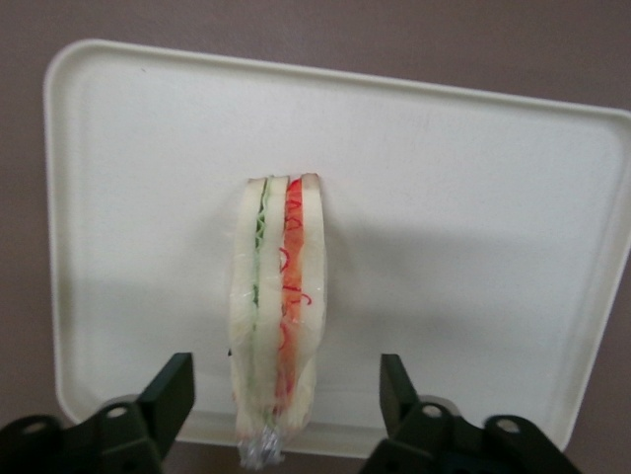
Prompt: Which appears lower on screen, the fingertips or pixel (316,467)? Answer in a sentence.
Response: Pixel (316,467) is lower in the picture.

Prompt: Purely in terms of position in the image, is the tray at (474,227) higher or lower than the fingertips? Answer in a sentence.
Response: In the image, the tray at (474,227) appears higher than the fingertips.

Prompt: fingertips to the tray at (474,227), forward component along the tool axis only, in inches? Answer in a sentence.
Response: Along the gripper's pointing direction, the tray at (474,227) lies ahead of the fingertips by 4.1 inches.

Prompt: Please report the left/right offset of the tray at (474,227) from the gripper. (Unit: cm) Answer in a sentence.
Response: Centering the tool tip on the tray at (474,227) calls for a sideways translation of 11.9 centimeters to the right.

